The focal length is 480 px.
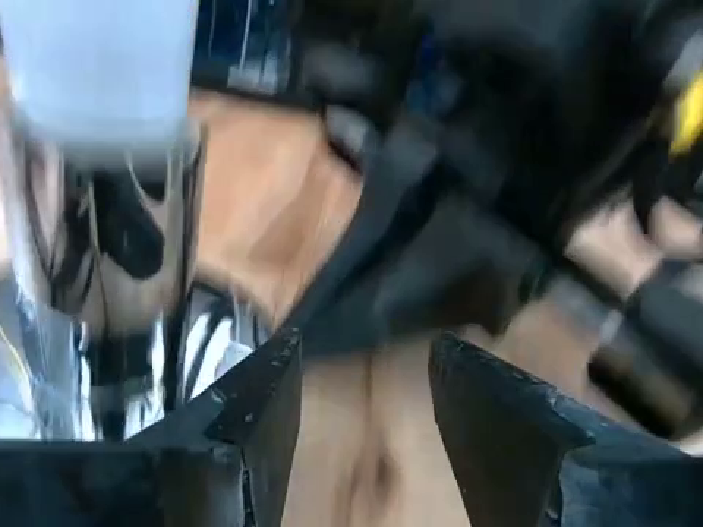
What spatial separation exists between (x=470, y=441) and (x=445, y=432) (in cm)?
1.1

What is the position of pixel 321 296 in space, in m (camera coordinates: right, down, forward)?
(-0.011, 0.011, 0.164)

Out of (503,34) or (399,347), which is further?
(399,347)

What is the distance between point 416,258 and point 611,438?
0.11 meters

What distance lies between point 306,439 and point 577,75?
129mm

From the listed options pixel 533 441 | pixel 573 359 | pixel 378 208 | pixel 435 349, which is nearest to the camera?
pixel 533 441

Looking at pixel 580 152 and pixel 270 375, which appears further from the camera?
pixel 580 152

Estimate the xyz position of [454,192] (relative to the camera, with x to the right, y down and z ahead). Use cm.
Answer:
(3.6, -2.5, 17.1)

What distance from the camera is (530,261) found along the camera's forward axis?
0.552 ft

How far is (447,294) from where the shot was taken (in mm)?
173

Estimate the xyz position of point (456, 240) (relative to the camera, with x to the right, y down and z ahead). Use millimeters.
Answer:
(36, -8, 171)

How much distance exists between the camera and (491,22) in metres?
0.14

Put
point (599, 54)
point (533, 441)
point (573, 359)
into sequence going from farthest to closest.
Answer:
1. point (573, 359)
2. point (599, 54)
3. point (533, 441)

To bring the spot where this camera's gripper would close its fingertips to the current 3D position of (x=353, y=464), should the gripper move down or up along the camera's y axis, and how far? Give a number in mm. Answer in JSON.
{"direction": "down", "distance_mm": 39}

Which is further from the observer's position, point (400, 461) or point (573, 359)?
point (573, 359)

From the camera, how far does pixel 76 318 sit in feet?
0.34

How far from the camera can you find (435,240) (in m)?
0.17

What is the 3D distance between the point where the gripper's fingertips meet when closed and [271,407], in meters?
0.04

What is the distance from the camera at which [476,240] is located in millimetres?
170

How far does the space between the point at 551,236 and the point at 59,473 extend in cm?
15.9

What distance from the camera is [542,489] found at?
0.198ft

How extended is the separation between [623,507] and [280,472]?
5.3cm

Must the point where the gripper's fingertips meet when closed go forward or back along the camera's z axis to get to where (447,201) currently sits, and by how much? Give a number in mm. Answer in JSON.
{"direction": "forward", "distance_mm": 62}

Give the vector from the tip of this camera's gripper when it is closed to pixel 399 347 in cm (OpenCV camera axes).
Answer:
(1.9, 1.5, 8.8)

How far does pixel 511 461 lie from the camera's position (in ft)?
0.22

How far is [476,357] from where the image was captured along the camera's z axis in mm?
88

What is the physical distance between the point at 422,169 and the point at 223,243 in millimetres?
122
